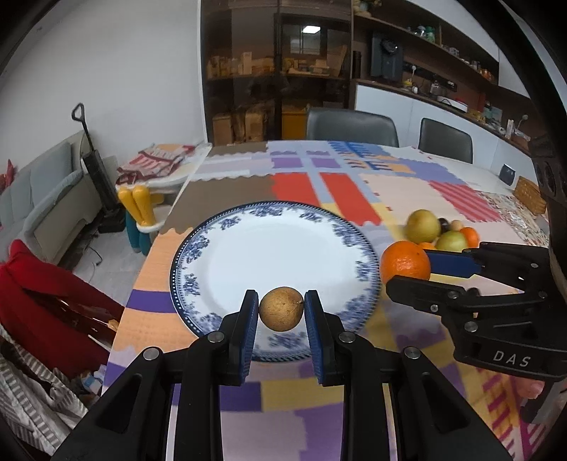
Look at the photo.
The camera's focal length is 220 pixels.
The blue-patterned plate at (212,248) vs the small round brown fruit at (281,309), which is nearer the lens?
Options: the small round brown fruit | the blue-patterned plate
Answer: the small round brown fruit
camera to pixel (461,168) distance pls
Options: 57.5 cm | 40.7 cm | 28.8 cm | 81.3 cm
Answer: 57.5 cm
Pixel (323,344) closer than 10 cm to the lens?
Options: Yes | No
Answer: Yes
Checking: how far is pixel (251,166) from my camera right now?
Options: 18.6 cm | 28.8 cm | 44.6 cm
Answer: 44.6 cm
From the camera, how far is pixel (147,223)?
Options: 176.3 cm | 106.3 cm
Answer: 106.3 cm
